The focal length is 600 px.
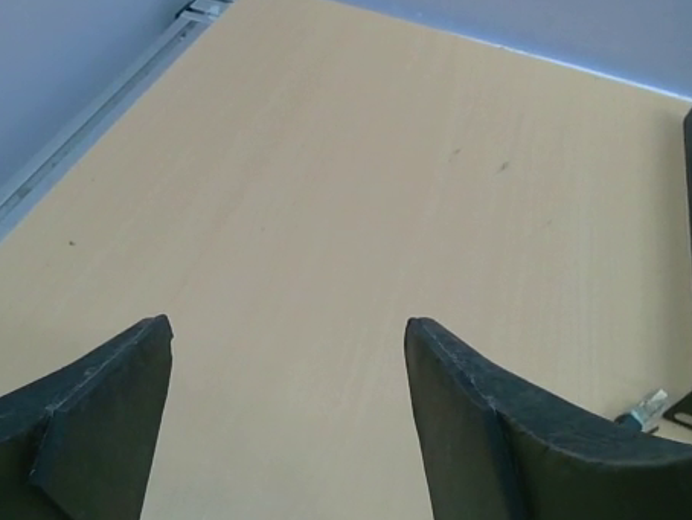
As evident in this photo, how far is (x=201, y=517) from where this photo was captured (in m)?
0.24

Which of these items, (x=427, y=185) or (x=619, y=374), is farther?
(x=427, y=185)

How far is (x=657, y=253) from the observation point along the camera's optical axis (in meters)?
0.38

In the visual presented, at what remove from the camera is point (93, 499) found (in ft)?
0.32

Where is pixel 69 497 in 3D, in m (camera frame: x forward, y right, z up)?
(0.086, -0.041, -0.036)

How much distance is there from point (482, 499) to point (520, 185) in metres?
0.34

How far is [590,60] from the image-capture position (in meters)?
0.52

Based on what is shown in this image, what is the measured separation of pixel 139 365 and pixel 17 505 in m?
0.05

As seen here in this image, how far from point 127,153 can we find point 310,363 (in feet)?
0.61

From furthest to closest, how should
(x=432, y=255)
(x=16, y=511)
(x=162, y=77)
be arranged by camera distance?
1. (x=162, y=77)
2. (x=432, y=255)
3. (x=16, y=511)

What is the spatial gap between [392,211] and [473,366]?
265 millimetres

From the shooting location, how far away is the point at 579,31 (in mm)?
502

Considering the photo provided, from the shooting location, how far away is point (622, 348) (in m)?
0.32

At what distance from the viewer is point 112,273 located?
30.8 cm

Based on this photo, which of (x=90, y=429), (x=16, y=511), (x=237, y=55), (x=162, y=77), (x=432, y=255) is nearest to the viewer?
(x=16, y=511)

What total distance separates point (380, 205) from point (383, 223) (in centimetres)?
1.5

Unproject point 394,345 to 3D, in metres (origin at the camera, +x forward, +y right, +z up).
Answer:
(0.304, 0.024, -0.043)

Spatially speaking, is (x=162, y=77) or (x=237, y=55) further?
(x=237, y=55)

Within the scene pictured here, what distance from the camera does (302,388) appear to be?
11.08 inches

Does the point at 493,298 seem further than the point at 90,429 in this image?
Yes

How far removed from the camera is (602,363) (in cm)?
31.6

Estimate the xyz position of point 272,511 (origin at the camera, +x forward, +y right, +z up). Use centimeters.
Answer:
(24.3, -3.1, -10.4)

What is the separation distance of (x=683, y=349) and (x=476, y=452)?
288mm
